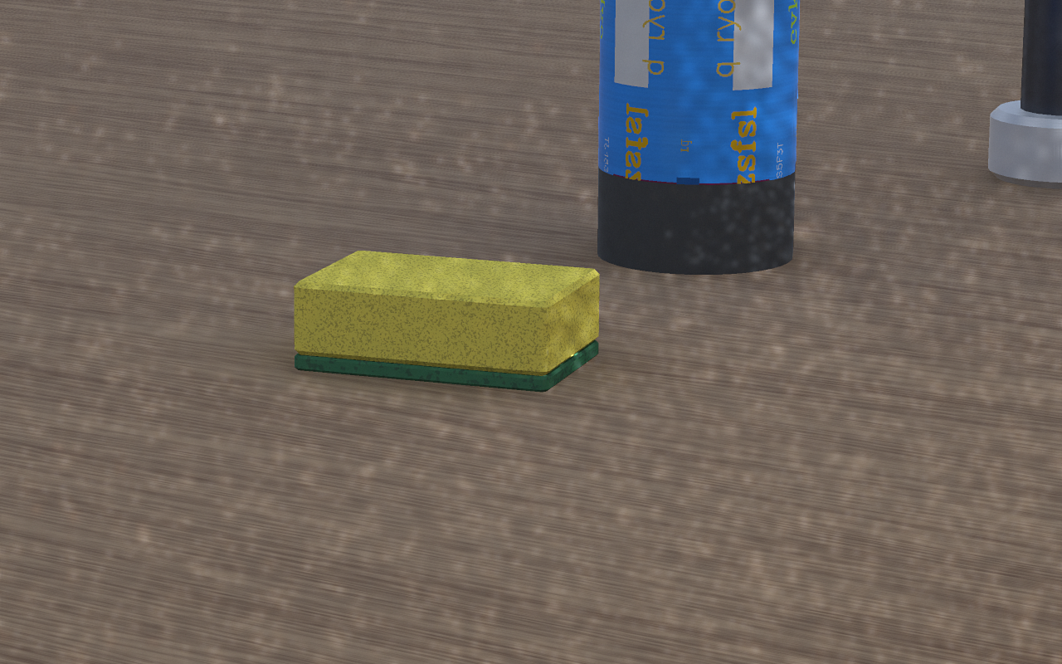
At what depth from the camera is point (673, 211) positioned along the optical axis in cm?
148.2

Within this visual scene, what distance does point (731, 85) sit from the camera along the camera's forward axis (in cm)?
146.9

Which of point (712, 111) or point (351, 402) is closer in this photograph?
point (351, 402)

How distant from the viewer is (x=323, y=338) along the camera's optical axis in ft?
4.269

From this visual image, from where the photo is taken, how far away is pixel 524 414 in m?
1.245

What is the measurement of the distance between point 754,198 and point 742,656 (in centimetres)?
53.3

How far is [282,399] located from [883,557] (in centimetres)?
28.3

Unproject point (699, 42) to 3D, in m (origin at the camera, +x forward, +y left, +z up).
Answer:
(1.463, -0.072, 0.124)

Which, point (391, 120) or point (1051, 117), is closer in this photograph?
point (1051, 117)

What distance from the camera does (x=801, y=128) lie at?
1.864 m

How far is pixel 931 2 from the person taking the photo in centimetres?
238.6

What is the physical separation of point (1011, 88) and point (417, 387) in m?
0.811

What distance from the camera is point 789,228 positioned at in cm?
151.0

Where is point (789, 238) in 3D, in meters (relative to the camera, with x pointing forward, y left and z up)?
(1.511, -0.115, 0.041)

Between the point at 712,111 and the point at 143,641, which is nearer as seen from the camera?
the point at 143,641

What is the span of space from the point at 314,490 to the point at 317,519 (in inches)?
1.38

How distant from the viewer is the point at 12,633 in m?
0.991
